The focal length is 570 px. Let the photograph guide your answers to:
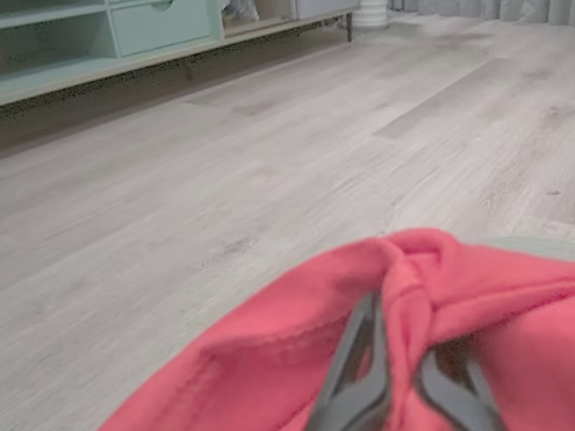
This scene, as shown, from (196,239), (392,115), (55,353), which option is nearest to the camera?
(55,353)

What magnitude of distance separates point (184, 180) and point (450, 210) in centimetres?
66.0

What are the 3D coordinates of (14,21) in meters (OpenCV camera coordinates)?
(-0.674, -0.485, 1.626)

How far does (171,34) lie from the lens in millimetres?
2024

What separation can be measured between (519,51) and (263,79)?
125.2 cm

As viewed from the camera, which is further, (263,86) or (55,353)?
(263,86)

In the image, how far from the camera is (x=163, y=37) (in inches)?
79.01

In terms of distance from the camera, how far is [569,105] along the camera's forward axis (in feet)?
6.131

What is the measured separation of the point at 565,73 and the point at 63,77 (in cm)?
183.1

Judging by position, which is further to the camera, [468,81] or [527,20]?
[527,20]

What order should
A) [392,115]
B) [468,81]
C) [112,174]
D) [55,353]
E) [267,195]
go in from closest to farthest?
[55,353]
[267,195]
[112,174]
[392,115]
[468,81]

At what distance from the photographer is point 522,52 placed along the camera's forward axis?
262.5 centimetres

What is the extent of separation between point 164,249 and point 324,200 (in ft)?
1.202

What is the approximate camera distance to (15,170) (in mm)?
1633

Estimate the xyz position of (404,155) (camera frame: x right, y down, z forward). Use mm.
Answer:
(321, -166, 1546)

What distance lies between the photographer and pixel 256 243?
3.847ft

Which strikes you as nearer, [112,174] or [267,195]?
[267,195]

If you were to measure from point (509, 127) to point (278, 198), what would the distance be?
2.646ft

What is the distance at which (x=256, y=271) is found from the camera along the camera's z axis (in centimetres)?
108.0

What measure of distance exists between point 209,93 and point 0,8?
2.148ft

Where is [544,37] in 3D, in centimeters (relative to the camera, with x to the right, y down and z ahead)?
(136.1, -96.1, 291.6)

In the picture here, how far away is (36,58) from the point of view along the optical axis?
1930 mm

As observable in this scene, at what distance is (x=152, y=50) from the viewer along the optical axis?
1.978m
